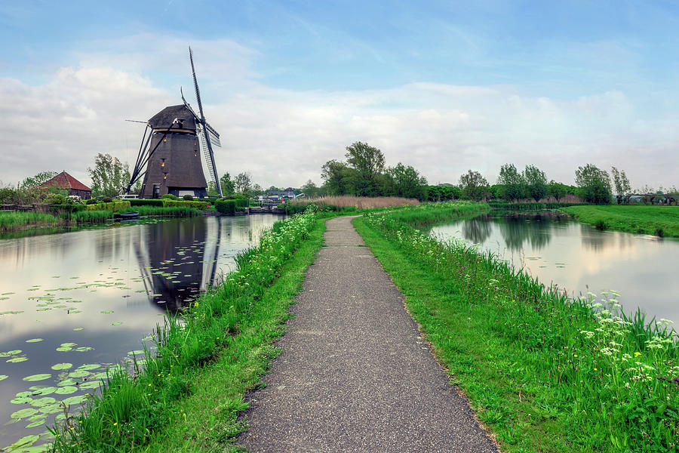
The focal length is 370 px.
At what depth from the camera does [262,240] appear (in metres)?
13.7

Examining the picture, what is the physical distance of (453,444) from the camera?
2.76 metres

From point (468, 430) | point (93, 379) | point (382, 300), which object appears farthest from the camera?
point (382, 300)

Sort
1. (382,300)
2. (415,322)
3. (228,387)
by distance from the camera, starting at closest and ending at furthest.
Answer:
(228,387) → (415,322) → (382,300)

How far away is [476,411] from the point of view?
3.22 m

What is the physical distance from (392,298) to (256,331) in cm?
263

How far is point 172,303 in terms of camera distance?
25.2 ft

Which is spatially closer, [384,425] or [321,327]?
[384,425]

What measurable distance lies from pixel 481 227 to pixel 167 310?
73.8 feet

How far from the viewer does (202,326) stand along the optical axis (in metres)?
5.55

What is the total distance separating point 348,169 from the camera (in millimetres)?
48312

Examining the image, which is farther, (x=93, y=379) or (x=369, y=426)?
(x=93, y=379)

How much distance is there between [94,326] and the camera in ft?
20.6

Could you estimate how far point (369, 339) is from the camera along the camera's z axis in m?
4.75

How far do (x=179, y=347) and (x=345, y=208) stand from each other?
2966cm

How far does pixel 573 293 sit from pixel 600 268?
14.1 ft

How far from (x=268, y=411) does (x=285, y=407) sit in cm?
15

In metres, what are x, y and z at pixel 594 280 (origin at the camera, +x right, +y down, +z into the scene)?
(6.75, 1.43, 9.81)

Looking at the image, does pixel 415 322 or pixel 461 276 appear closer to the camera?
pixel 415 322

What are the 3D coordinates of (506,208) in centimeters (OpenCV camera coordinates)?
(2618, -290, 5803)

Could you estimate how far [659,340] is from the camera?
350 centimetres

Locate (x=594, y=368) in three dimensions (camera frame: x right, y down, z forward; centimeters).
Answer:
(253, 141, 366)

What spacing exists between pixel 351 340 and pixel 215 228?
825 inches
